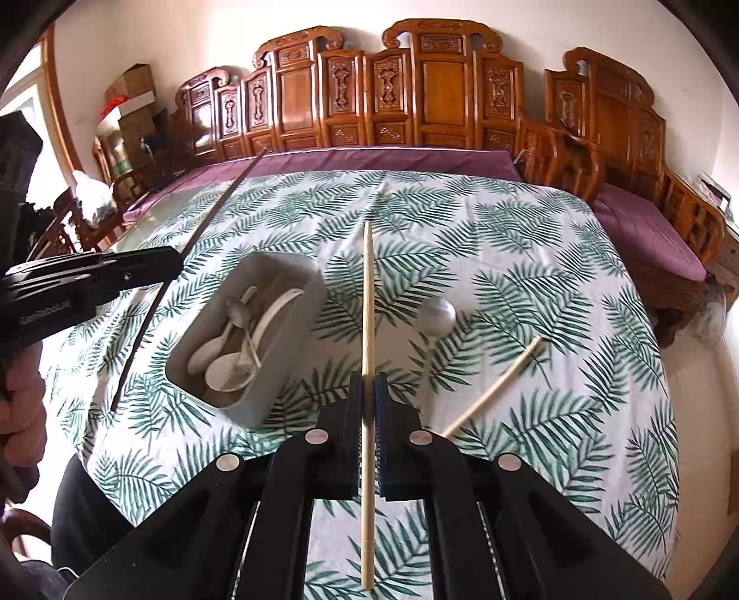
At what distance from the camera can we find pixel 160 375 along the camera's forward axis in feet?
1.000

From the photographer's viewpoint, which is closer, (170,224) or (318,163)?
(170,224)

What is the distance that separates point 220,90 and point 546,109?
67.38 inches

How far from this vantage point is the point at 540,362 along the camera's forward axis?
0.271m

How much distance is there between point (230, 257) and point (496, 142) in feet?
3.756

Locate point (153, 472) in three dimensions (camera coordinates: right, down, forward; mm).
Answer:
(-244, 184, 215)

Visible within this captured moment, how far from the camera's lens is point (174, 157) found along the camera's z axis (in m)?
1.421

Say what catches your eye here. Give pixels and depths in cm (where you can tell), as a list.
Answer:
- box (296, 332): 29.5 cm
- green leaf-print cloth (531, 277): 35.6 cm
- pale wooden chopstick (368, 295)
- metal spoon (435, 316): 31.3 cm

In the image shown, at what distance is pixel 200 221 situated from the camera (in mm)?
593

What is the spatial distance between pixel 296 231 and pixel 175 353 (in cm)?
30.5

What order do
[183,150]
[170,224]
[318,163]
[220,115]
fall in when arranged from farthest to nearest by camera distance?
[183,150] → [220,115] → [318,163] → [170,224]

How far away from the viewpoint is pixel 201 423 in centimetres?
26.0

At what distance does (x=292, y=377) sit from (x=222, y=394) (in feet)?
0.280

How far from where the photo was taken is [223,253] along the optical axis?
1.548 ft

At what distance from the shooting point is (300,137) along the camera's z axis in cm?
121.3

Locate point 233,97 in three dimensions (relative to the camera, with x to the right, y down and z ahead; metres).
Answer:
(-0.767, -1.221, 1.137)

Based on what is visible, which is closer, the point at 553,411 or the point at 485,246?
the point at 553,411

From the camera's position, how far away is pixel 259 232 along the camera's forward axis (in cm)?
50.2
